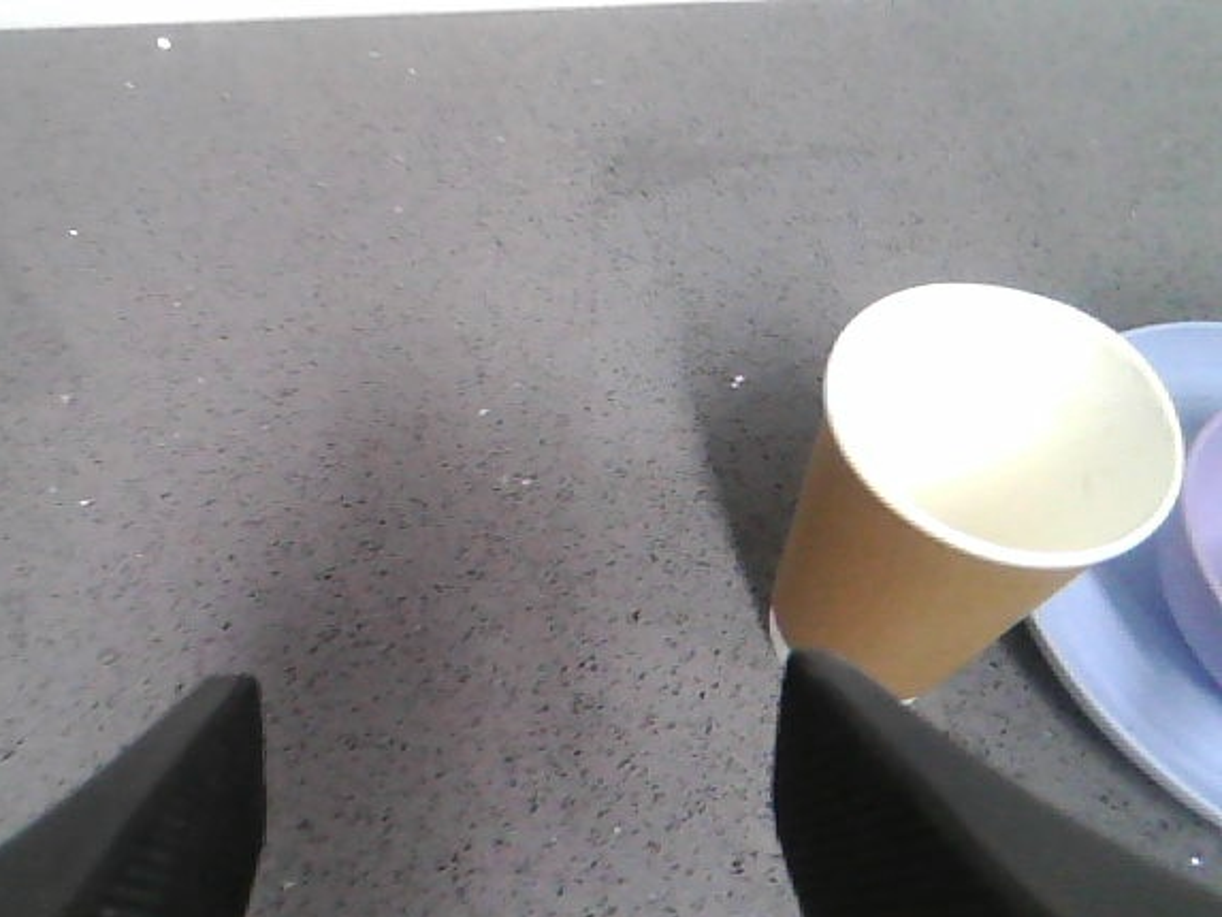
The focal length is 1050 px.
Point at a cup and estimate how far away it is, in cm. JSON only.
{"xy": [1001, 446], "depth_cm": 31.1}
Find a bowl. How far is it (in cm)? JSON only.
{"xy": [1191, 538], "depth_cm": 33.1}
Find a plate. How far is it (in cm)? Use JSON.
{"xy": [1105, 630], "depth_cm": 36.0}
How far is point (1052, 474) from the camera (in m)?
0.297
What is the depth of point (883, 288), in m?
0.470
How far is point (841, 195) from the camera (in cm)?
50.6
